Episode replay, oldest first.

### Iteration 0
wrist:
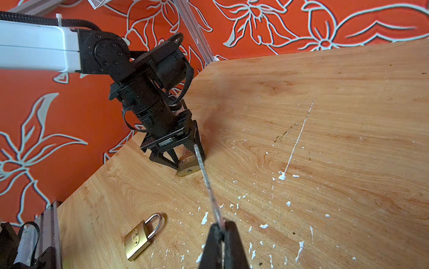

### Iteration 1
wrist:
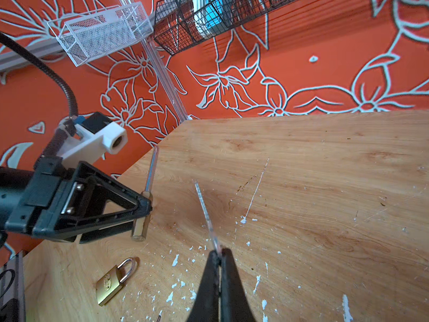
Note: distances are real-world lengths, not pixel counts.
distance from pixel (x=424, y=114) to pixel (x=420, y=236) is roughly 27.7 centimetres

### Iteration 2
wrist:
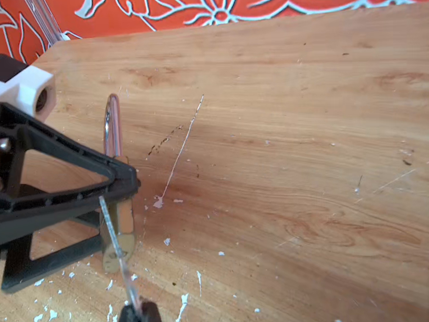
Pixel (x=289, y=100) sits 36.2 centimetres from the camera.
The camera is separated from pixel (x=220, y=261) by 24.9 centimetres.
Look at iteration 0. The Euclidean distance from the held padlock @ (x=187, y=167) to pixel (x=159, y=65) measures 20.2 centimetres.

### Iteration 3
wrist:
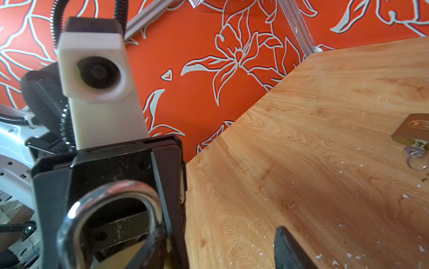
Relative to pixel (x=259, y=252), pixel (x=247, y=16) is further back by 38.4 centimetres.
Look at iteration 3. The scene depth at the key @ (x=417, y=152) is 23.8 centimetres.
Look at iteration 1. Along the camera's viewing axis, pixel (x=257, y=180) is 40.1 centimetres out.
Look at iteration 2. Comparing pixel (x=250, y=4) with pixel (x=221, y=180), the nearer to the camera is pixel (x=221, y=180).
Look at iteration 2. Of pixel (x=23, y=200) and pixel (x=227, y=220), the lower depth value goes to pixel (x=23, y=200).
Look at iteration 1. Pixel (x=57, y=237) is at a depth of 16.5 centimetres.
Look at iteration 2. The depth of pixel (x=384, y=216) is 25.7 centimetres.
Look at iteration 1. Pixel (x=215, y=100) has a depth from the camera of 75.0 centimetres.
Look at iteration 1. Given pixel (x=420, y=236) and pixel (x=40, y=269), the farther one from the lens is pixel (x=40, y=269).
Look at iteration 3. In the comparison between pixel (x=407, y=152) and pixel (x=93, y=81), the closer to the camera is pixel (x=93, y=81).
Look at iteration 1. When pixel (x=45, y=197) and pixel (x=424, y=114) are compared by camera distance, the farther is pixel (x=424, y=114).
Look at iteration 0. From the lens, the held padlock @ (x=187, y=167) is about 44.1 centimetres away.
